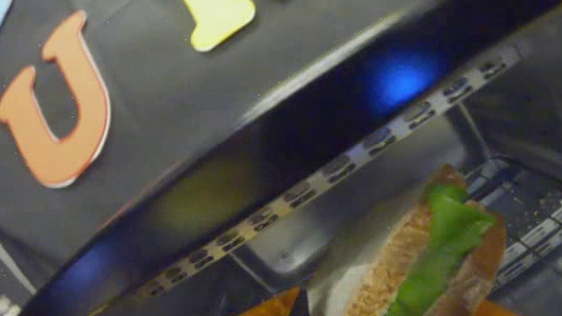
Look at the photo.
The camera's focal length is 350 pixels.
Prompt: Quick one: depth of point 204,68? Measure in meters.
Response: ~0.519 meters

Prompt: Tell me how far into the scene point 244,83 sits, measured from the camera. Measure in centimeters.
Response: ~51.6 centimeters

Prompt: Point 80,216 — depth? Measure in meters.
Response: ~0.585 meters

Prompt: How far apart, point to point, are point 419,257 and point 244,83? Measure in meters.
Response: ~0.466 meters

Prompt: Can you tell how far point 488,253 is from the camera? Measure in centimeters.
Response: ~8.8 centimeters

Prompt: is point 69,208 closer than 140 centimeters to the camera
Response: yep

